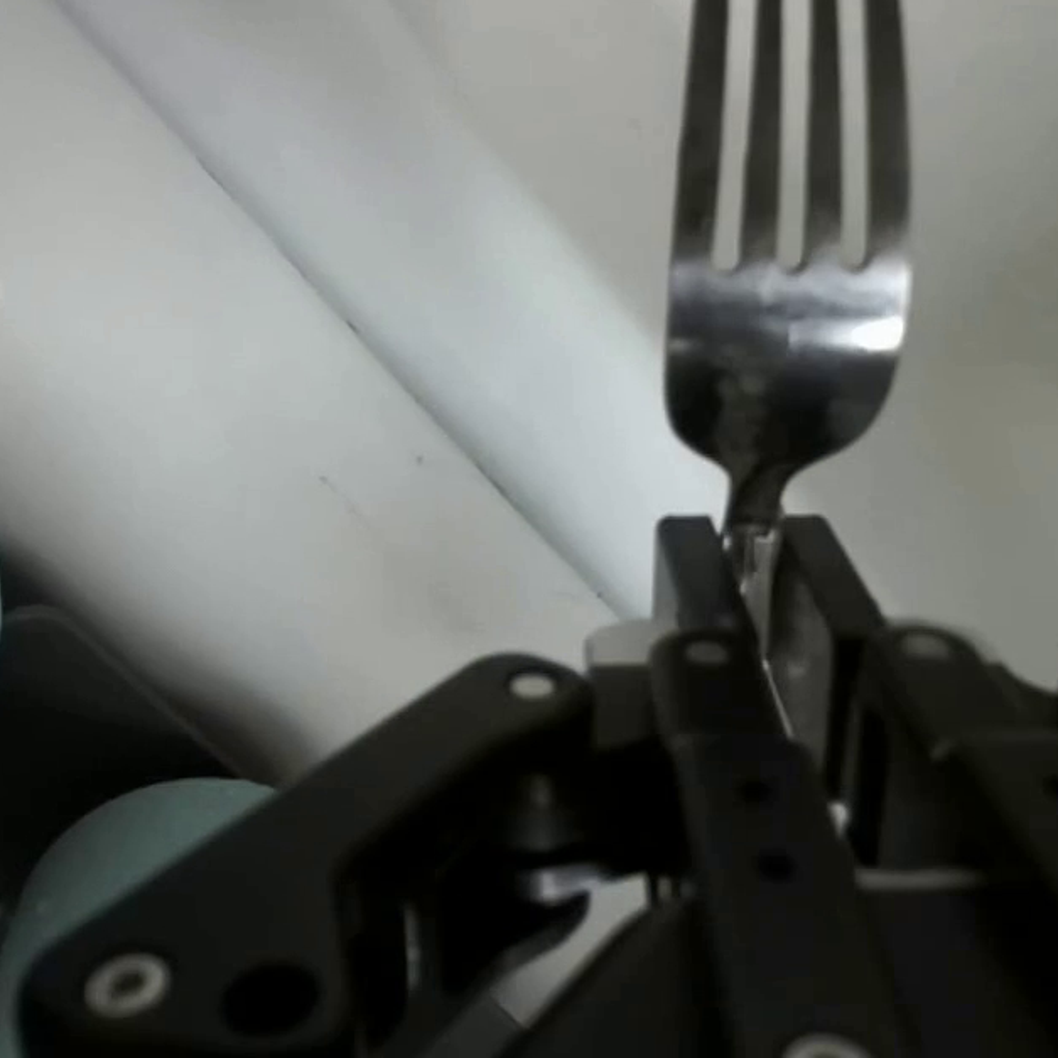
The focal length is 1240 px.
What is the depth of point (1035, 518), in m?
0.375
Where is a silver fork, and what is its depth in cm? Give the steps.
Location: (782, 329)
Opposite edges: (673, 233), (901, 241)
Size in the image = sqrt((901 - 673)^2 + (241 - 233)^2) = 228 px
Actual size ≈ 2.9 cm
Distance = focal length * actual size / size in the image = 1240 * 2.9 / 228 = 15.8 cm
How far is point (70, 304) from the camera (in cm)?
26.1
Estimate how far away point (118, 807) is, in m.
0.266
